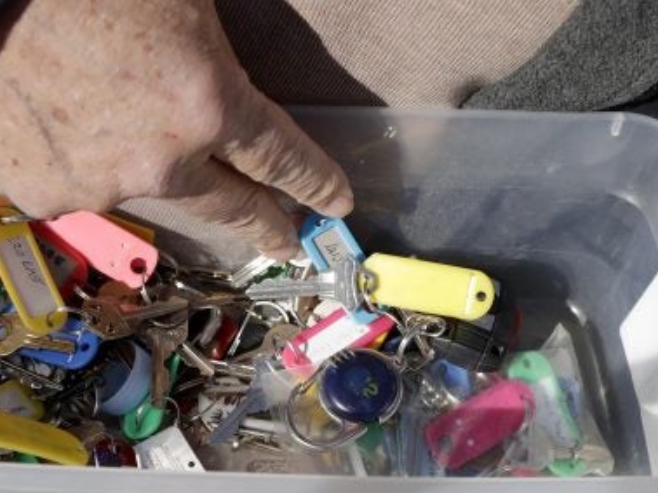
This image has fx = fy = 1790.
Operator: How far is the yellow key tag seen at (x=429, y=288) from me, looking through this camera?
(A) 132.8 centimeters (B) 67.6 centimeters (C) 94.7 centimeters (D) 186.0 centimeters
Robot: B
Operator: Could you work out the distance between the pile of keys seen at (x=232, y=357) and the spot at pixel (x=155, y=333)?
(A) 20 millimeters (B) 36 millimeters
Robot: B
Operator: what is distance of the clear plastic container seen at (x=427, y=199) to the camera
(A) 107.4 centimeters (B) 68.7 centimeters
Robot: B
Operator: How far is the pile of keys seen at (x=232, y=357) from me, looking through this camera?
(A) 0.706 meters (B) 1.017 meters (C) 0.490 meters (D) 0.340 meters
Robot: A
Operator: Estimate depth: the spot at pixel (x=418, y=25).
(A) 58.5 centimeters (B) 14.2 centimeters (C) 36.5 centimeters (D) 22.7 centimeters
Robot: A
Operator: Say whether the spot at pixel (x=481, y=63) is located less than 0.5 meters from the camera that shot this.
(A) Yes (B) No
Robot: B
